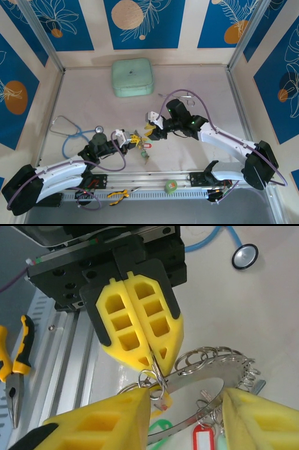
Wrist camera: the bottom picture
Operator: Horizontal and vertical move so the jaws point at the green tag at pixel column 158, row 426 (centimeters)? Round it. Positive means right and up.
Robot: -3, -15
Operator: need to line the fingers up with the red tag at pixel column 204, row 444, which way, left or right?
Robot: right
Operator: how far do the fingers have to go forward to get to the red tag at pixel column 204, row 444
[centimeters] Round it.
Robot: 9
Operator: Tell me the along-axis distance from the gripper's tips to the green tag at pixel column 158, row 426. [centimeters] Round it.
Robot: 10
